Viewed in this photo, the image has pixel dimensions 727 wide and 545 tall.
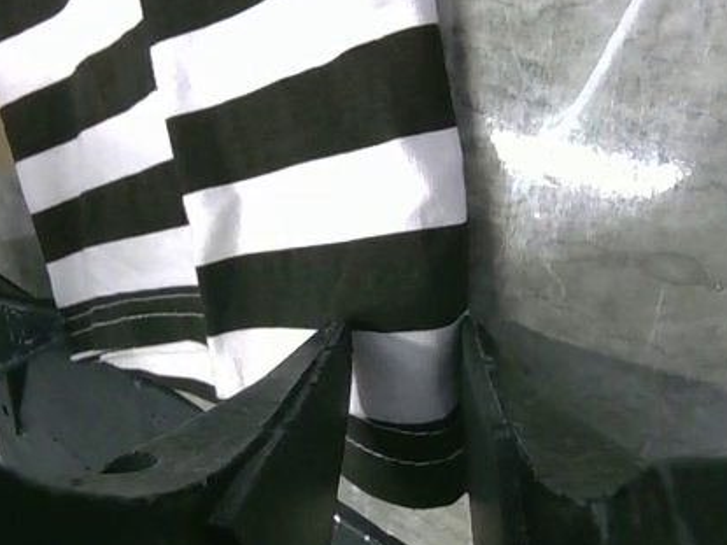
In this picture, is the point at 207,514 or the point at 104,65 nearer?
the point at 207,514

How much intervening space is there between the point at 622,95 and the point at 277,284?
93mm

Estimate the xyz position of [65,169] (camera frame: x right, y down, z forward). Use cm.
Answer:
(-10.2, -3.6, 24.6)

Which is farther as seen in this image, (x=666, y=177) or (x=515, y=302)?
(x=515, y=302)

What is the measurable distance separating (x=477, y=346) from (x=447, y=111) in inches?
1.81

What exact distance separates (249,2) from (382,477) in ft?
0.365

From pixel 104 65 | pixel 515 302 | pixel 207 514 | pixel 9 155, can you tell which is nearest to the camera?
pixel 207 514

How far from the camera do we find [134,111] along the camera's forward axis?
207 millimetres

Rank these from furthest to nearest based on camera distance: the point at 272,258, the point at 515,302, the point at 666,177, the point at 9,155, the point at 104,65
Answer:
the point at 9,155, the point at 104,65, the point at 272,258, the point at 515,302, the point at 666,177

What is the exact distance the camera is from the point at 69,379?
1.025 feet

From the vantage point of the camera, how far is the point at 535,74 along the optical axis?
123 mm

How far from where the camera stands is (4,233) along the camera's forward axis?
12.97 inches

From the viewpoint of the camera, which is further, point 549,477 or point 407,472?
point 407,472

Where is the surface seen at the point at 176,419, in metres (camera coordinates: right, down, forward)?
(-0.067, 0.053, 0.258)

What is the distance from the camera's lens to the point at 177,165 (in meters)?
0.183

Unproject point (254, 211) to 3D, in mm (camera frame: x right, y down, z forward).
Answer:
(-26, -15, 172)

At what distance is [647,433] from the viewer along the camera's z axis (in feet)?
0.415

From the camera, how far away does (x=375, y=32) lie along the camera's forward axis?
5.21 inches

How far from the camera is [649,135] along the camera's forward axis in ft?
0.364

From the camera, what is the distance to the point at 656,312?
0.119 metres

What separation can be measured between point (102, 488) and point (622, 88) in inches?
3.79
